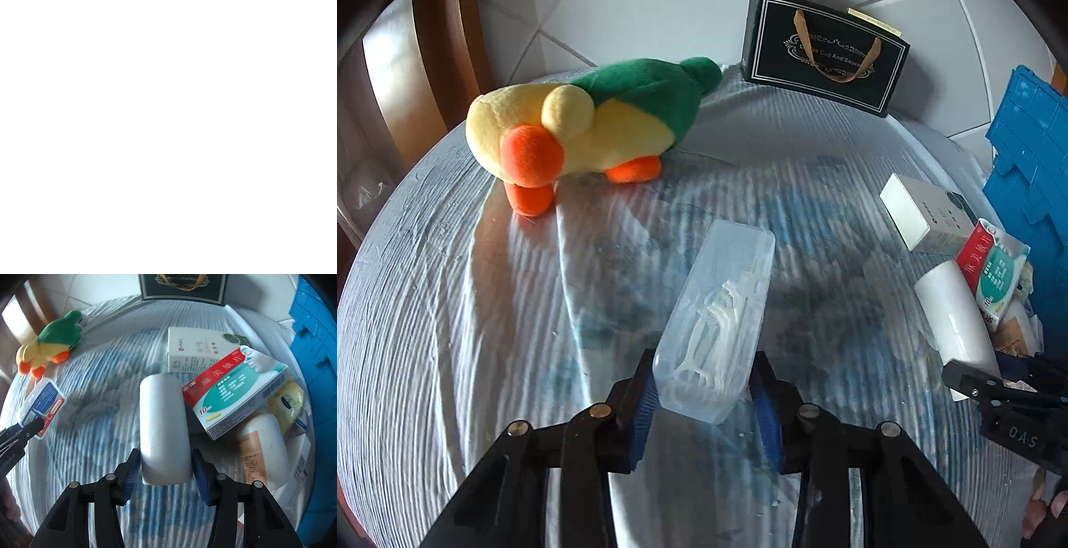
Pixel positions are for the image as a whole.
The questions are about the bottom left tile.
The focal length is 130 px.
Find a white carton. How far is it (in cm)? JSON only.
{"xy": [196, 350], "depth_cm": 14.7}
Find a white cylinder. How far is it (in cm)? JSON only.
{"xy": [164, 428], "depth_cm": 10.1}
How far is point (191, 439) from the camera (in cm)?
14.2
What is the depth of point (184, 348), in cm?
14.9
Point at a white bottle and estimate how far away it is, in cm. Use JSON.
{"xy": [265, 442], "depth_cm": 9.1}
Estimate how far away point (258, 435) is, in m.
0.098
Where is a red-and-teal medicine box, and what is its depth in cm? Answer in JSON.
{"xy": [234, 392], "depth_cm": 10.0}
